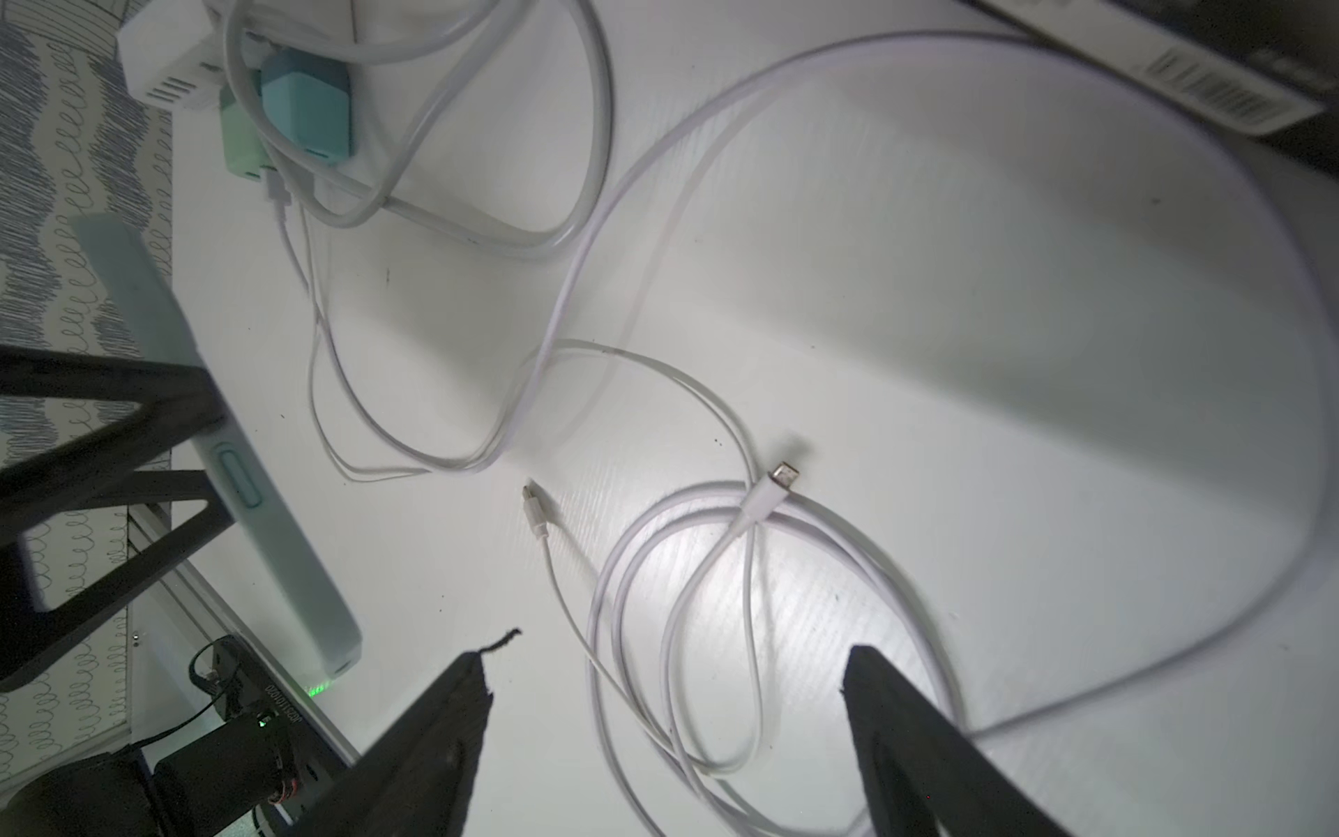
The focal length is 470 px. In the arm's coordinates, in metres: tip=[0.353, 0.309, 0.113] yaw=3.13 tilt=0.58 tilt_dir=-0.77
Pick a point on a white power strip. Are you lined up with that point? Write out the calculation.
White power strip: pixel (164, 39)
Where the gripper would land: (775, 533)
Gap right in the image ≈ -0.363 m
Gap up in the image ≈ 0.245 m
Image right, in the arm's axes = (cos(yaw), sin(yaw)) = (cos(3.13), sin(3.13)) = (-1.000, 0.012)
Image up, in the arm's axes = (-sin(yaw), cos(yaw)) = (-0.012, -1.000)
Move = gap right × image right + gap up × image up = -0.363 × (-1.000, 0.012) + 0.245 × (-0.012, -1.000) = (0.360, -0.249) m
New position = tip + move = (0.353, 0.309) + (0.360, -0.249) = (0.713, 0.060) m
Distance to move = √(0.360² + (-0.249)²) = 0.438 m
Lined up (within 0.02 m)? 0.438 ≥ 0.02, so no
